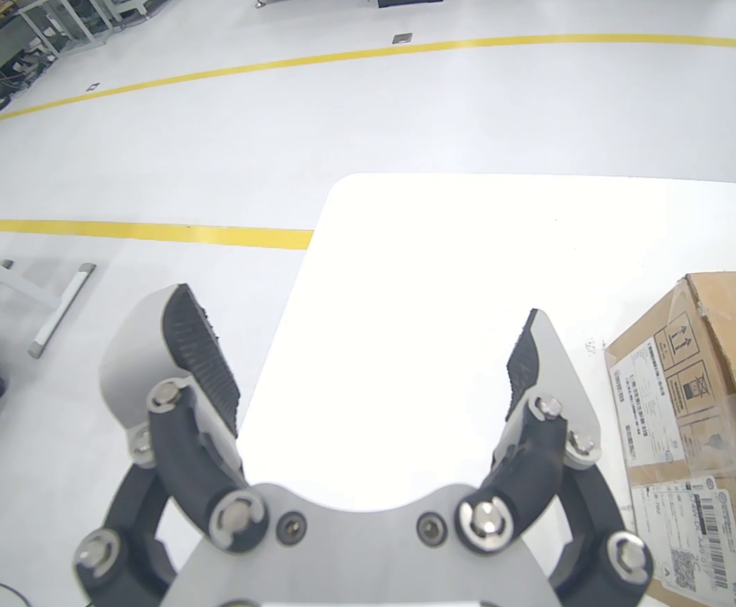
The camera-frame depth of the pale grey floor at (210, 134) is 193.8 centimetres.
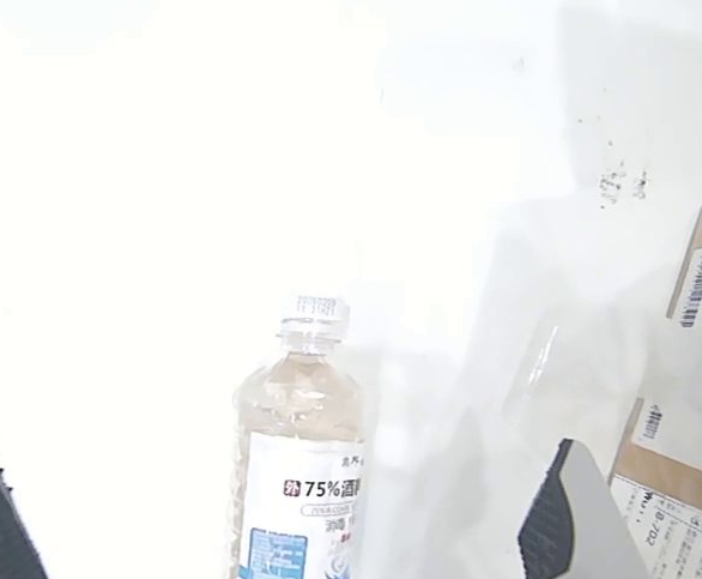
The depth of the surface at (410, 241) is 31.6 centimetres.
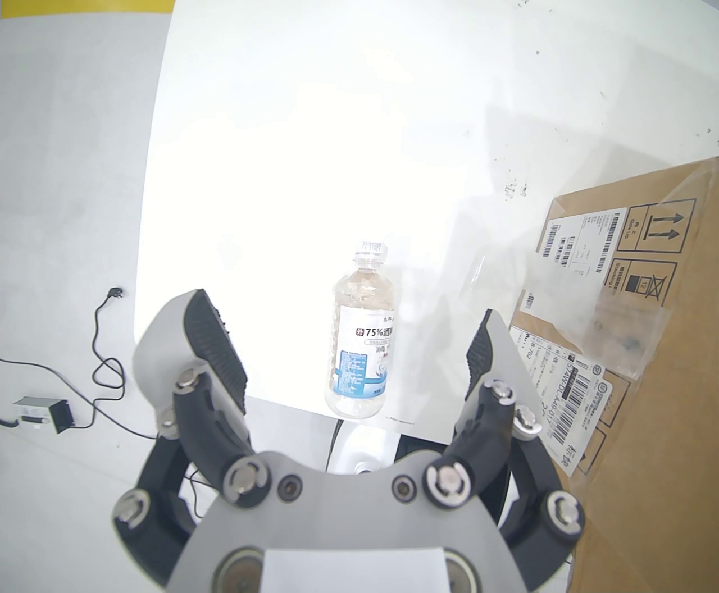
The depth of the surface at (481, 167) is 28.1 centimetres.
